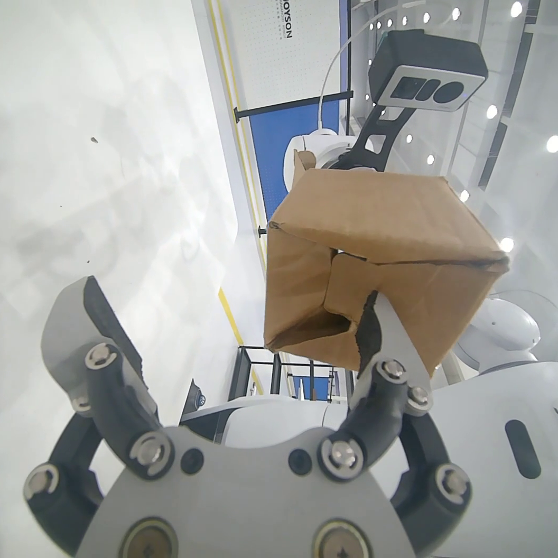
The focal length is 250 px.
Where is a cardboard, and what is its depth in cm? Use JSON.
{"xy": [345, 235], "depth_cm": 10.3}
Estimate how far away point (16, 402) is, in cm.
14.7
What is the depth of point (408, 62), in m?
0.152
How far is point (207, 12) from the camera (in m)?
2.043
